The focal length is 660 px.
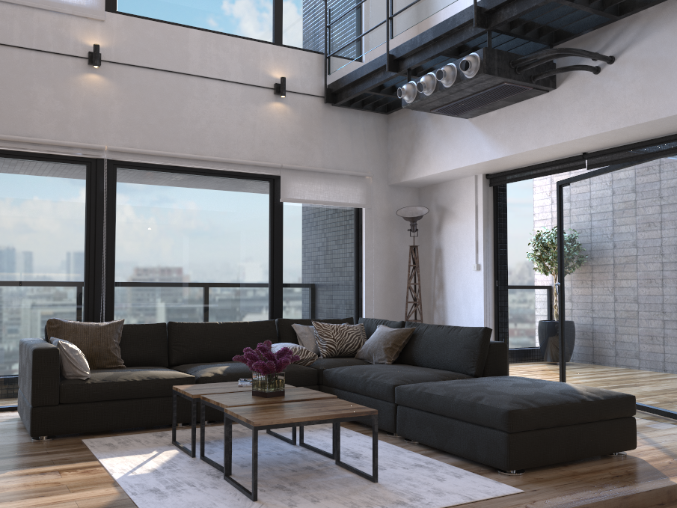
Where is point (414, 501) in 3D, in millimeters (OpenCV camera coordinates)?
(334, 1096, 2936)

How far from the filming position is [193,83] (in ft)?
19.5

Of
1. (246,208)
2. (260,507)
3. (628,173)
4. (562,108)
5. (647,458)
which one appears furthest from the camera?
(246,208)

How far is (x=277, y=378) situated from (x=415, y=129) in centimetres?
367

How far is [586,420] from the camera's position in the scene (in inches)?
143

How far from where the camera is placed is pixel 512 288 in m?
9.25

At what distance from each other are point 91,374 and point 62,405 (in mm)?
297

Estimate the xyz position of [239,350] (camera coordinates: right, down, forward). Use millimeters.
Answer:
(-815, 797, 5452)

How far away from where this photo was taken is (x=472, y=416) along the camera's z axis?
358 centimetres

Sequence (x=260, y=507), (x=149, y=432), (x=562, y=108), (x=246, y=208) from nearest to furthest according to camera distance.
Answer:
(x=260, y=507)
(x=149, y=432)
(x=562, y=108)
(x=246, y=208)

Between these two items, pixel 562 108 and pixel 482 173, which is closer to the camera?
pixel 562 108

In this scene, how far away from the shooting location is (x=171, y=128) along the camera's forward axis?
19.1ft

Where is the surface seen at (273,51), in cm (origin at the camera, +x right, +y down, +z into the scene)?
(-63, -194, 637)

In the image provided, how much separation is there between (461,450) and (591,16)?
3167 mm

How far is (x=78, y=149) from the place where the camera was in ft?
17.7

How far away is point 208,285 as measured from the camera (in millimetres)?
6011

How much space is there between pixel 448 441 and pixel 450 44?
9.79 ft

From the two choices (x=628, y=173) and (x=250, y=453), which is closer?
(x=250, y=453)

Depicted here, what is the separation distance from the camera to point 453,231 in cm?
665

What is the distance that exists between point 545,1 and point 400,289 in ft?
11.2

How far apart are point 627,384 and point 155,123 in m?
4.59

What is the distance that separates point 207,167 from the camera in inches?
235

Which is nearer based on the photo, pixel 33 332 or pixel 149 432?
pixel 149 432
